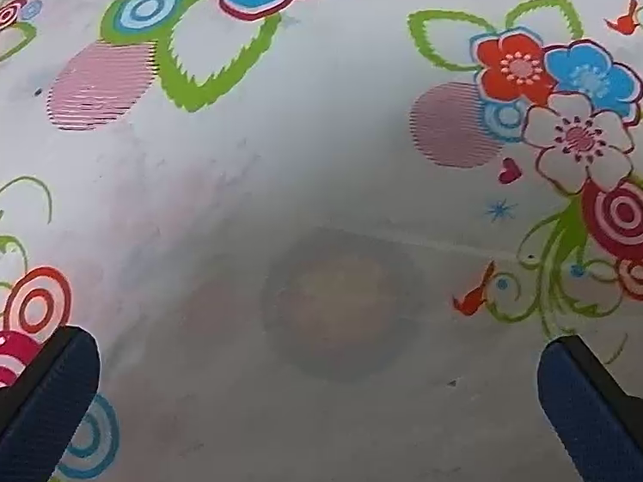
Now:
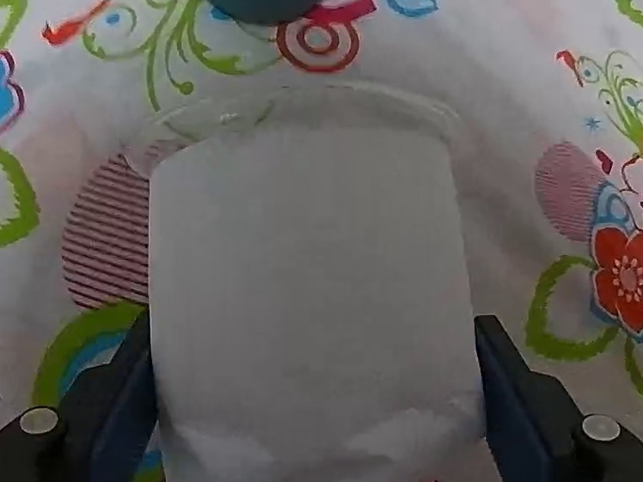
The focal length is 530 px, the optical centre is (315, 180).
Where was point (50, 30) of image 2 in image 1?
[611, 23]
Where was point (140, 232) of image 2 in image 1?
out of view
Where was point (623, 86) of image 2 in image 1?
out of view
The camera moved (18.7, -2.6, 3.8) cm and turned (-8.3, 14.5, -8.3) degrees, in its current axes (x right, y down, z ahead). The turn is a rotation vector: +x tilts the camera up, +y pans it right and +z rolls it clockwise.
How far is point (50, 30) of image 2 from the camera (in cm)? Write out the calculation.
Same point in image 1: (611, 23)
Lens distortion: too large to triangulate
Estimated depth ~ 17.5 cm
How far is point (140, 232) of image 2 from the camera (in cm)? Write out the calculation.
Same point in image 1: out of view, so can't triangulate
Estimated depth ~ 14.8 cm
